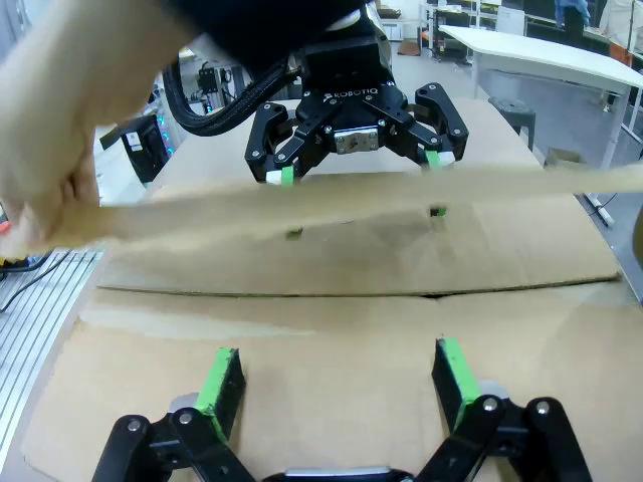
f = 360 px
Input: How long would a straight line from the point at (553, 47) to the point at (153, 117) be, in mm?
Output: ~2181 millimetres.
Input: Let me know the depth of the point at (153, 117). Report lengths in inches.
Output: ~73.4 inches.
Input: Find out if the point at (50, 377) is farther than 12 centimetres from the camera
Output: Yep.
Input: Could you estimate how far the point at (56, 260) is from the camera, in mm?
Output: ~590 millimetres.
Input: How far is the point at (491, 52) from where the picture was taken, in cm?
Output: ~112.6 centimetres.
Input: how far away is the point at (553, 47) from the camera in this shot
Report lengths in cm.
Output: ~133.4 centimetres.
